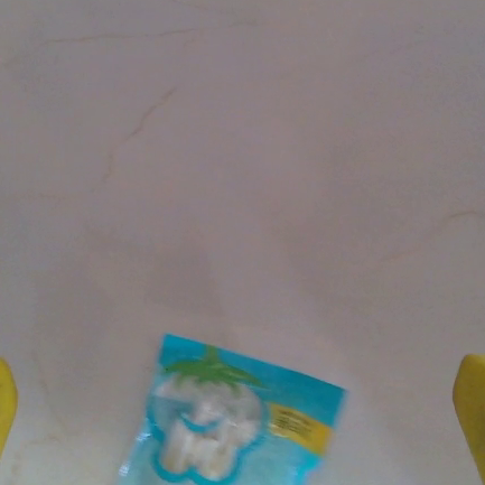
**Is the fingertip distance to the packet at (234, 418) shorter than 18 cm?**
Yes

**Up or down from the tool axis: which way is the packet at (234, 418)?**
Down

